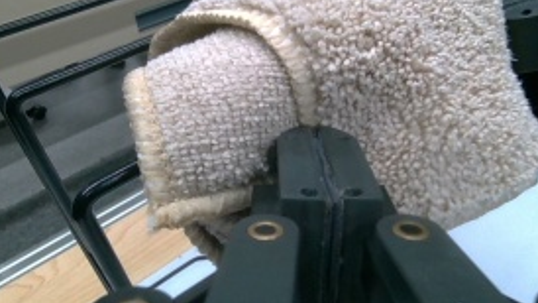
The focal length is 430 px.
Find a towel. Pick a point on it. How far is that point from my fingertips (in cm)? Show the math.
Where the fingertips would meet: pixel (305, 166), depth ≈ 11.4 cm
Towel: pixel (364, 69), depth ≈ 11.9 cm
Ahead = object depth − fingertip depth = 11.9 − 11.4 = 0.5 cm
Right of the fingertips ≈ 1.7 cm
Down from the fingertips ≈ -2.6 cm
Distance = √(ahead² + right² + down²) = √(0.5² + 1.7² + (-2.6)²) = 3.1 cm
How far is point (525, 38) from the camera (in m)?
0.135
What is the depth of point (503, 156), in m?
0.130
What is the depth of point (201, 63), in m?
0.115
